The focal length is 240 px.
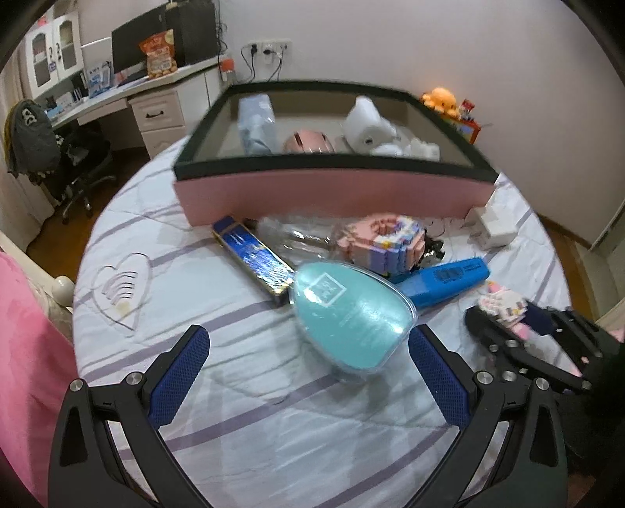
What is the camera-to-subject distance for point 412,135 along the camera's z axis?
0.990 feet

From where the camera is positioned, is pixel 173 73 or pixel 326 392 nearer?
pixel 326 392

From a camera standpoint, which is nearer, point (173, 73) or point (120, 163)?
point (173, 73)

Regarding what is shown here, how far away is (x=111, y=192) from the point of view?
130.7 centimetres

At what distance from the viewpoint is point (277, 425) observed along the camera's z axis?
0.103 metres

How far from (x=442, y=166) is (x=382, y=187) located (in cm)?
5.6

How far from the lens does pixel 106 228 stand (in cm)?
17.7

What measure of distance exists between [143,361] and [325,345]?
4.52 inches

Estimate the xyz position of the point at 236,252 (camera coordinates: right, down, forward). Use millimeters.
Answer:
(-46, -3, 154)

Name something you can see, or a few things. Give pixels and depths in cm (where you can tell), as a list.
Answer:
- block house [387,242]: 13.7 cm
- pink box [332,192]: 17.5 cm
- plain white wall [391,47]
- dark monitor [134,42]
- glass-door cabinet [51,59]
- power strip [270,47]

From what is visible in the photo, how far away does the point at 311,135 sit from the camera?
0.623 feet

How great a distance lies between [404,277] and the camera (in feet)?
0.488

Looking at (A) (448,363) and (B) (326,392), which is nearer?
(A) (448,363)

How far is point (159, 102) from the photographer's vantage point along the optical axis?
2.463ft

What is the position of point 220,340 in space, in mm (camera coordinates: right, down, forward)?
(-51, 49, 130)

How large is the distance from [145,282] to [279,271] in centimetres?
10.2

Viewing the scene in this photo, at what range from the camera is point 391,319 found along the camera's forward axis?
11.5 centimetres

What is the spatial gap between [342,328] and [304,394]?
4.4 cm
